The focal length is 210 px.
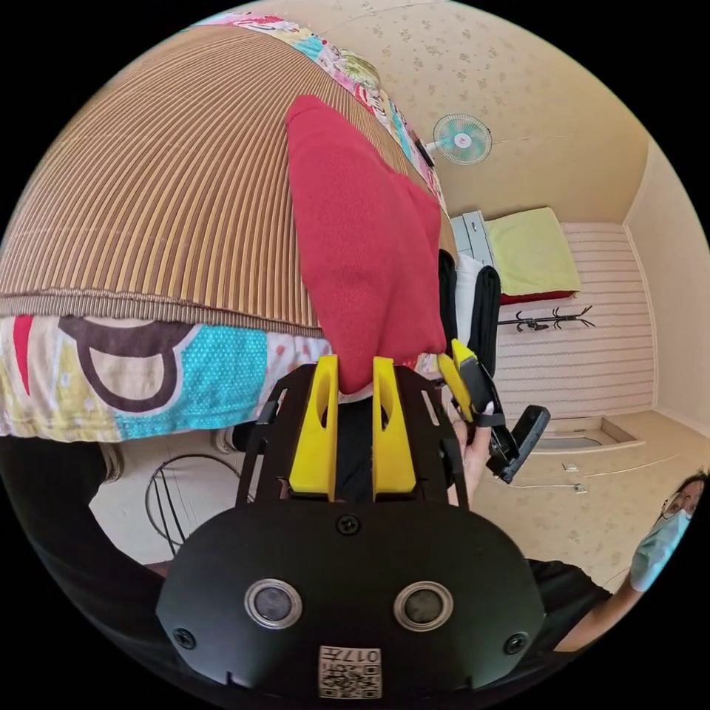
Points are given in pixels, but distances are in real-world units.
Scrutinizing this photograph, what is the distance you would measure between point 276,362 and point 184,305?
88 mm

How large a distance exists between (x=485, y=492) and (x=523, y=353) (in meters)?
1.637

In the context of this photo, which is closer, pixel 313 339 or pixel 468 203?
pixel 313 339

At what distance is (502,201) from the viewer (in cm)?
139.0

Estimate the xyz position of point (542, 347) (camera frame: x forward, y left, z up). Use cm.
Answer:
(168.9, -195.9, 14.8)

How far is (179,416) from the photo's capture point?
121mm

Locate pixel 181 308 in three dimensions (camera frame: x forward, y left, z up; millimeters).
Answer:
(104, 115, 35)

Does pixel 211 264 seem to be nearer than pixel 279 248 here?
Yes

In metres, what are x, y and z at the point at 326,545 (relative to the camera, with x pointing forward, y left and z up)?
(0.041, 0.008, -0.047)

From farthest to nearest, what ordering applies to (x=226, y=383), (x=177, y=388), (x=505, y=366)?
1. (x=505, y=366)
2. (x=226, y=383)
3. (x=177, y=388)

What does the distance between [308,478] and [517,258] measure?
2364 millimetres

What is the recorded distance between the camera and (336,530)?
44mm

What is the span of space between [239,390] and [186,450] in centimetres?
69.6

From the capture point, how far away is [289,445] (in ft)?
0.237

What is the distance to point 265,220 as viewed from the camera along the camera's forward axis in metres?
0.156

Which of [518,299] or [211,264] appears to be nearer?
[211,264]

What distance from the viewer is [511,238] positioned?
151.1 cm

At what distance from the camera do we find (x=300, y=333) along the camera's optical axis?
198 mm

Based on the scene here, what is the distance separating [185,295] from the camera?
106 millimetres

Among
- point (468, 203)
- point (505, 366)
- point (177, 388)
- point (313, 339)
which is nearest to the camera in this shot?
point (177, 388)

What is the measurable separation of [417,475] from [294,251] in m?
0.214

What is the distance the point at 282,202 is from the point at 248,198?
41 millimetres

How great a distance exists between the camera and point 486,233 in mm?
1561
